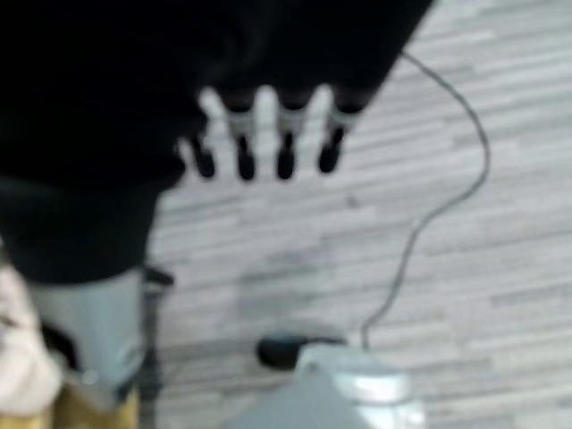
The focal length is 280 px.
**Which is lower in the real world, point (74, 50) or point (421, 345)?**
Point (421, 345)

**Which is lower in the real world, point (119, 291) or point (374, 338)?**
Point (374, 338)

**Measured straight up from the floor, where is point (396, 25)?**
56 centimeters

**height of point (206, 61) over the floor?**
57 centimeters

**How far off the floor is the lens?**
61 centimeters

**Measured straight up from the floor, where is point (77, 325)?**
51 centimeters

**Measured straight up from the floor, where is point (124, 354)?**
49 centimeters

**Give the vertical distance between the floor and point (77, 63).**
56 centimeters

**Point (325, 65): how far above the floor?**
55 centimeters

